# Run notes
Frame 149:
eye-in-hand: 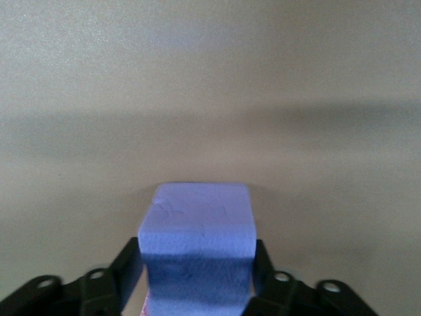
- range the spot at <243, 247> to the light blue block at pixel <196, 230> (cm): 2.3
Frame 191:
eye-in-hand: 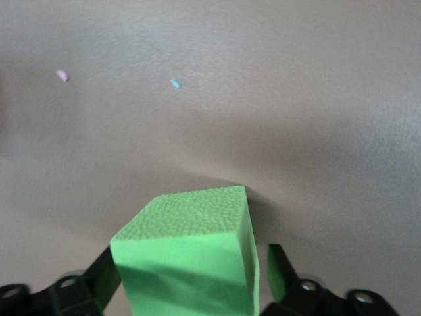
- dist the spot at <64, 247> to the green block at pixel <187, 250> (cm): 13.7
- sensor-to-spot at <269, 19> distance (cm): 13.8
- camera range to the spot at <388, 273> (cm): 15.9
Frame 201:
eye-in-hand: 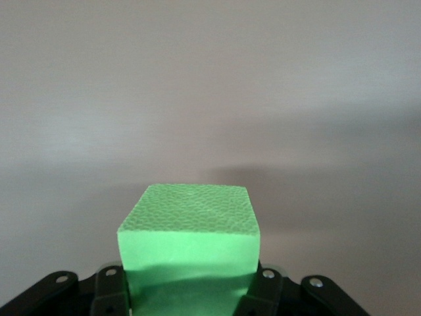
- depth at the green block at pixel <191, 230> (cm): 10.4
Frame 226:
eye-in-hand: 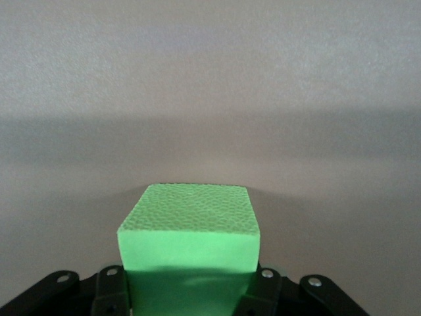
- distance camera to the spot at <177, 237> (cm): 10.5
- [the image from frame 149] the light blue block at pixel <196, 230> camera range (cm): 11.8
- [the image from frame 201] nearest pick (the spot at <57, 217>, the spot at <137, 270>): spot at <137, 270>
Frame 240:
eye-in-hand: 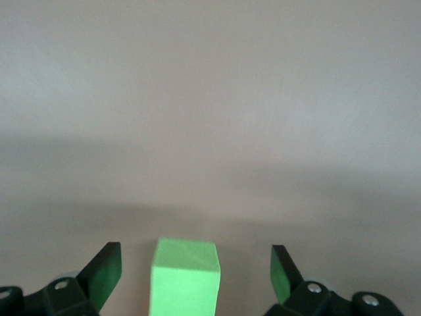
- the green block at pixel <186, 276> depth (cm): 22.3
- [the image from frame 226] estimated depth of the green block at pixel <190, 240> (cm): 10.6
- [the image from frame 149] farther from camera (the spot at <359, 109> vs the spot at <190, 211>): spot at <359, 109>
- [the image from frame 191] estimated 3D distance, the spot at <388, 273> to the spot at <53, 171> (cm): 23.5
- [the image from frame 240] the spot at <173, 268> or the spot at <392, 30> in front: spot at <173, 268>
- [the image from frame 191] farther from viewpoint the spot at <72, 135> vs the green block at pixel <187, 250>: spot at <72, 135>
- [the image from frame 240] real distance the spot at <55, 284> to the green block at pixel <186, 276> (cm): 13.6
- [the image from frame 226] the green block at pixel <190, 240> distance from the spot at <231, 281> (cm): 2.7
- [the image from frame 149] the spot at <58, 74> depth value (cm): 15.6
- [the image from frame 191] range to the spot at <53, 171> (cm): 18.1
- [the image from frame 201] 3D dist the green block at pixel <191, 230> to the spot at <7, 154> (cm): 24.6
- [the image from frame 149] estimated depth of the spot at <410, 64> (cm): 14.7
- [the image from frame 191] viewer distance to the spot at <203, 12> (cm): 14.3
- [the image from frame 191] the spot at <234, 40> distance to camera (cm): 14.3
